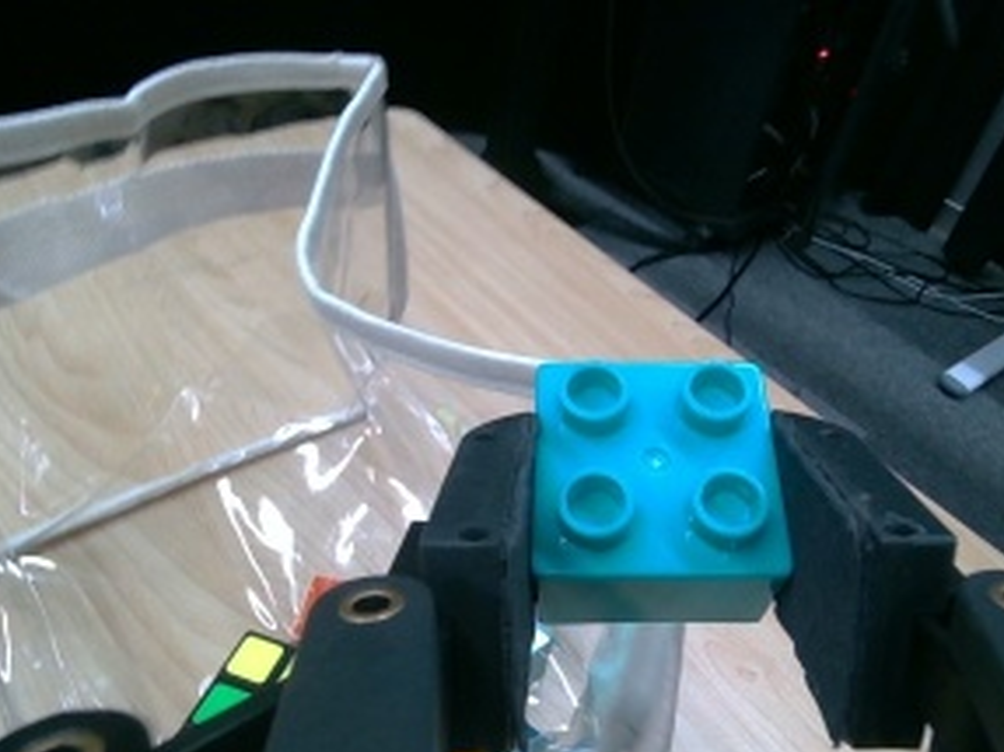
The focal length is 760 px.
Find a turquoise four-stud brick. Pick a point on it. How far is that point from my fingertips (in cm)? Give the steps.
Where the fingertips would meet: pixel (650, 464), depth ≈ 11.2 cm
Turquoise four-stud brick: pixel (659, 515), depth ≈ 9.4 cm
Ahead = object depth - fingertip depth = 9.4 - 11.2 = -1.8 cm
Right of the fingertips ≈ 0.0 cm
Down from the fingertips ≈ 0.5 cm
Total distance = √(ahead² + right² + down²) = √((-1.8)² + 0.0² + 0.5²) = 1.9 cm
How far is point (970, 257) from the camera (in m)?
1.904
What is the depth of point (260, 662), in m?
0.259
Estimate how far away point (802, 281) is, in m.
1.782
